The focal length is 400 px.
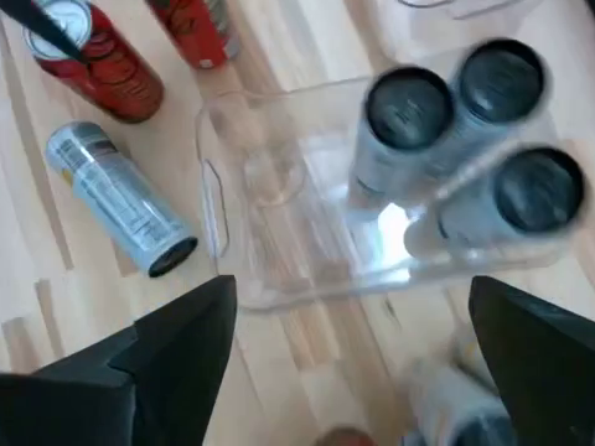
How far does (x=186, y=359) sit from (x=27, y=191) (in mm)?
444

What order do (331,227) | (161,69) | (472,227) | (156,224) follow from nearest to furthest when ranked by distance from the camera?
(472,227) → (156,224) → (331,227) → (161,69)

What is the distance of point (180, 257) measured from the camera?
1.270 feet

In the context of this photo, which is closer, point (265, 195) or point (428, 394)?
point (428, 394)

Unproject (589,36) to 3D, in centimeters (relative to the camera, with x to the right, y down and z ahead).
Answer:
(29.8, -19.1, 39.5)

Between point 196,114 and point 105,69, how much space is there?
4.16 inches

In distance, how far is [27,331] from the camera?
1.337 ft

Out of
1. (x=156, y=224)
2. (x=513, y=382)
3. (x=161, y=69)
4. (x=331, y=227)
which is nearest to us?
(x=513, y=382)

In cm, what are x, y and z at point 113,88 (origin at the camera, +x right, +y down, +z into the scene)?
(-15.8, -11.6, 35.2)

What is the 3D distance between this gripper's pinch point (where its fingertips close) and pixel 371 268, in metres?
0.28

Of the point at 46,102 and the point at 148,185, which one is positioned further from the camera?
the point at 46,102

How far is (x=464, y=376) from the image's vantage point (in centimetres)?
29.9

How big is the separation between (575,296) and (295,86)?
0.34m

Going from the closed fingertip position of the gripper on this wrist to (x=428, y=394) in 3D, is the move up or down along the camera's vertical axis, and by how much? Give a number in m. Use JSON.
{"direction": "down", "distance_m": 0.105}

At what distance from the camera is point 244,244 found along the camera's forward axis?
1.309 feet

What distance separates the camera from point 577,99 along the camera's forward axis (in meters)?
0.39

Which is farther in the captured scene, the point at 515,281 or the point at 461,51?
the point at 461,51

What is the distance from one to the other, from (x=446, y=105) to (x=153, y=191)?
0.878 ft

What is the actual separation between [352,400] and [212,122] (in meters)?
0.31

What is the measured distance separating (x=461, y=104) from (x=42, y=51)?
306 mm

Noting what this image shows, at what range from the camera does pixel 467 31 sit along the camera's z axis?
0.41m

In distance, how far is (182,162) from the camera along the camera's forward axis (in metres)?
0.42

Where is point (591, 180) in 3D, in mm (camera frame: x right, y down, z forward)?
(285, -42, 375)

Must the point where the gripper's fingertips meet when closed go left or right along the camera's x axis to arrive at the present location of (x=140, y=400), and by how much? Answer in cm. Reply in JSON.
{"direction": "left", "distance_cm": 3.9}

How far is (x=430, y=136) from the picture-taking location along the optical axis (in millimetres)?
235

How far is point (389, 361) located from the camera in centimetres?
36.9

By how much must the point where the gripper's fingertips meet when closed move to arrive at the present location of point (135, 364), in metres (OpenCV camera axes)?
(-0.040, 0.002, -0.047)
